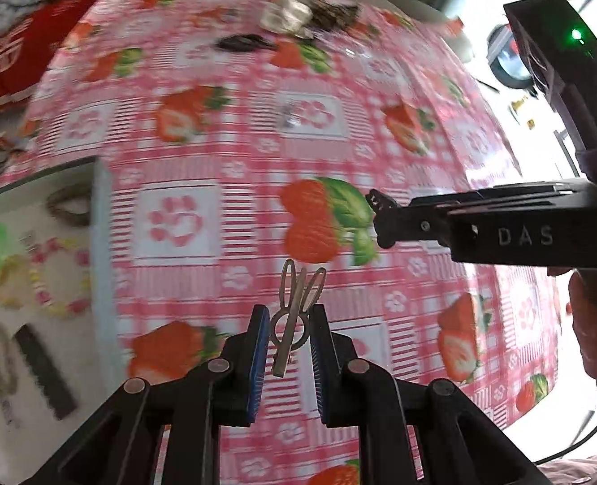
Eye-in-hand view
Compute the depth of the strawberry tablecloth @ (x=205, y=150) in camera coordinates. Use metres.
0.232 metres
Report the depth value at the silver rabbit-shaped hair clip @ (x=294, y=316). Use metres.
0.130 metres
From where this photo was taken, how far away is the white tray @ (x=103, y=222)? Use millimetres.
176 millimetres
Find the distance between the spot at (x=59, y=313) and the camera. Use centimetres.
15.5 centimetres
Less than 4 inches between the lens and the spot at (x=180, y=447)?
yes
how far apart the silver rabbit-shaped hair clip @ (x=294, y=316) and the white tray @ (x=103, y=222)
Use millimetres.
165 millimetres
